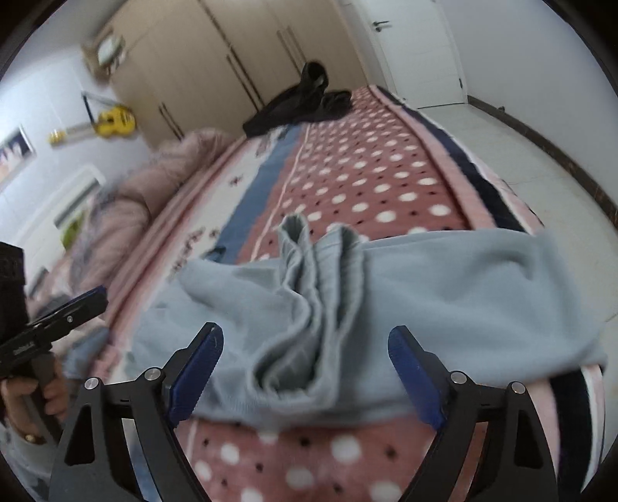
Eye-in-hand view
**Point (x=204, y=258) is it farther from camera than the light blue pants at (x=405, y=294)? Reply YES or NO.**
YES

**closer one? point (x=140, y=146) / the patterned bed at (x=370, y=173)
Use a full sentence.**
Depth-wise, of point (x=140, y=146) and the patterned bed at (x=370, y=173), the nearer is the patterned bed at (x=370, y=173).

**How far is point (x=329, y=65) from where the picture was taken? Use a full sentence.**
From the viewpoint of this photo, point (x=329, y=65) is 51.8 inches away.

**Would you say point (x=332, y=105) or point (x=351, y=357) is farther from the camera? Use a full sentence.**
Out of point (x=332, y=105) and point (x=351, y=357), the one further from the camera is point (x=332, y=105).

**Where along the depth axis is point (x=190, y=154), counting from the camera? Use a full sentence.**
The z-distance from the camera to point (x=190, y=154) is 35.1 inches.

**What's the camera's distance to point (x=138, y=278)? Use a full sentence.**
The z-distance from the camera to point (x=138, y=278) is 18.7 inches.

